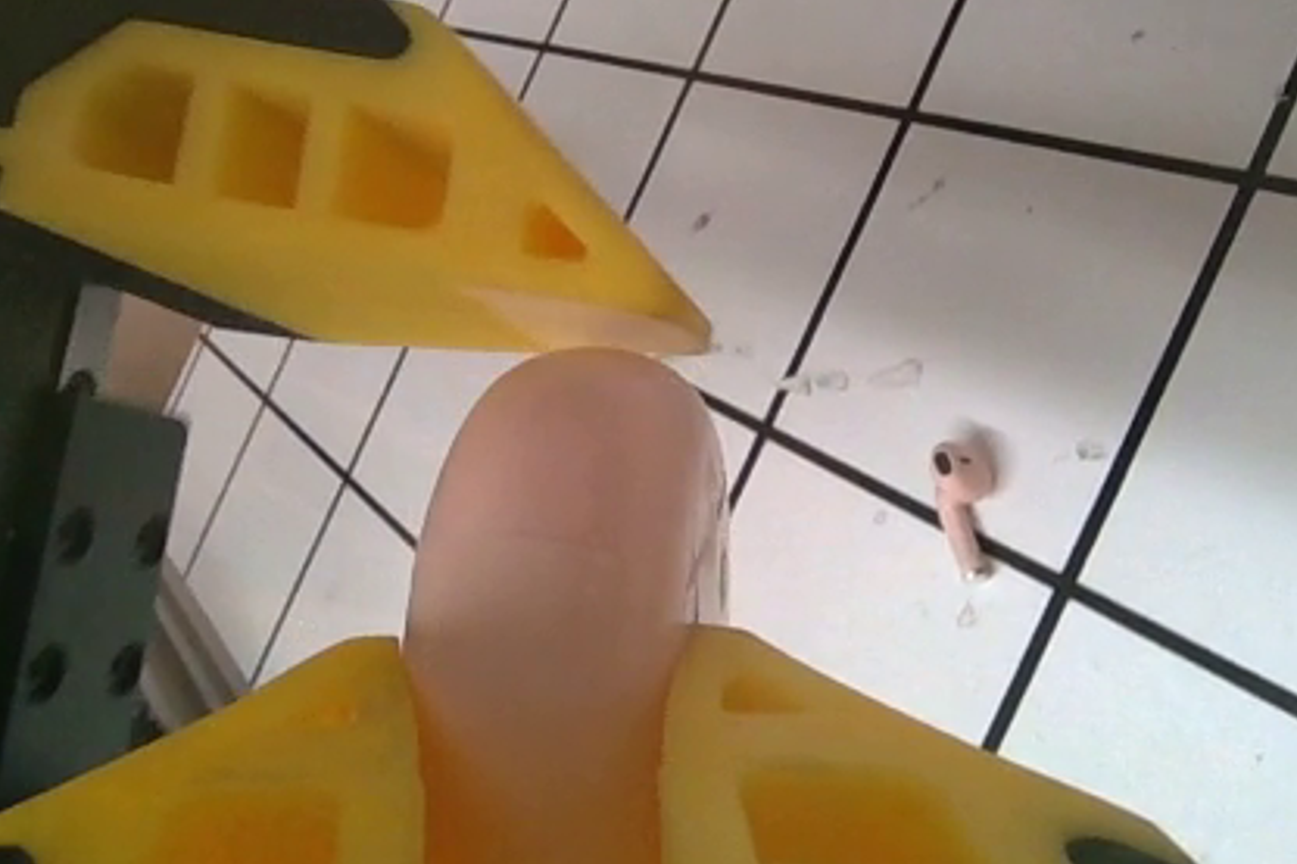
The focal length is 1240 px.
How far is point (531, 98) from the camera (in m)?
0.52
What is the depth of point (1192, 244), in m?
0.28
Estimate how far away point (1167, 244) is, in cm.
28.4
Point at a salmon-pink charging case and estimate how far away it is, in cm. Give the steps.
Pixel: (559, 497)
Edge pixels: (405, 628), (668, 685)
Apparent size = sqrt((668 - 405)^2 + (685 - 628)^2) = 269 px
Real size: about 1.9 cm
Depth = focal length * real size / apparent size = 1240 * 1.9 / 269 = 8.8 cm
